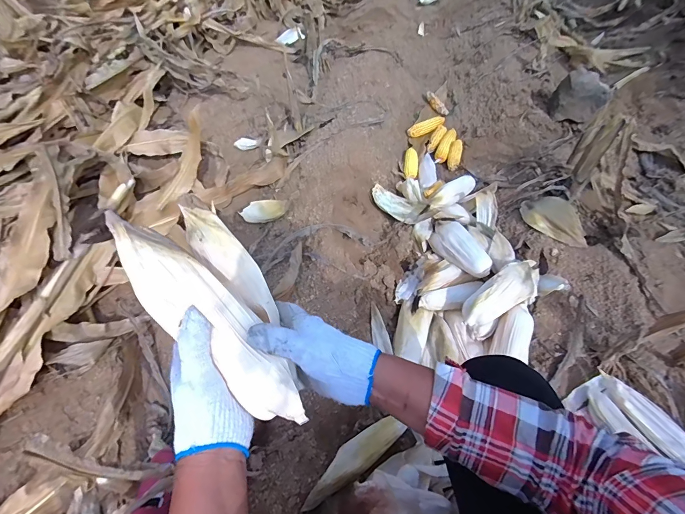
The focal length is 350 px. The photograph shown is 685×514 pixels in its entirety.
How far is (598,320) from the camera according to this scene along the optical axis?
2.686 feet

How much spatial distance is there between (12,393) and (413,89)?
1.626 metres

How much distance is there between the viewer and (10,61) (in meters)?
1.284

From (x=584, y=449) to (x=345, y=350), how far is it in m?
0.216

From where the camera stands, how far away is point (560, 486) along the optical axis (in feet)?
0.962

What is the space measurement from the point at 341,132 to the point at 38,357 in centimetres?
102.3

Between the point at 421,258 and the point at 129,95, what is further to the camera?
the point at 129,95

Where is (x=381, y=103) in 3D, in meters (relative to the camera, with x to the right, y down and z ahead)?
(0.147, -0.584, 1.344)

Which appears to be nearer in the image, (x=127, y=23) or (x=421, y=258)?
(x=421, y=258)

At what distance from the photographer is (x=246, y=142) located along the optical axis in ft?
4.381

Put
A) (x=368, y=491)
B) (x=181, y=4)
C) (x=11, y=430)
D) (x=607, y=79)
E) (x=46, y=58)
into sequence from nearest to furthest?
1. (x=368, y=491)
2. (x=11, y=430)
3. (x=46, y=58)
4. (x=607, y=79)
5. (x=181, y=4)

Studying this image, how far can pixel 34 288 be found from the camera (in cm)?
79.2

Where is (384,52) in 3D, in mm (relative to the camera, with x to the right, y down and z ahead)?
(187, -901, 1555)

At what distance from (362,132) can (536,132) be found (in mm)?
624

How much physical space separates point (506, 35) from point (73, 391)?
2.062 metres

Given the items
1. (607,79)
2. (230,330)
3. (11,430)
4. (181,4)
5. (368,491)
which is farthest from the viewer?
(181,4)

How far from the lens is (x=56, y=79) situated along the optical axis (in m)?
1.082

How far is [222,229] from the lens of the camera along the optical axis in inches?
16.33

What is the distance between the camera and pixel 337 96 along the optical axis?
1.387 m

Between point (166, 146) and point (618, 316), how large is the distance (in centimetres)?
133.6

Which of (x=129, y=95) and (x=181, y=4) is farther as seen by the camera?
(x=181, y=4)

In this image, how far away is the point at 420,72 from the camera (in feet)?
5.478

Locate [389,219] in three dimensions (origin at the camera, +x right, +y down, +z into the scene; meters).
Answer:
(0.144, -0.114, 1.076)
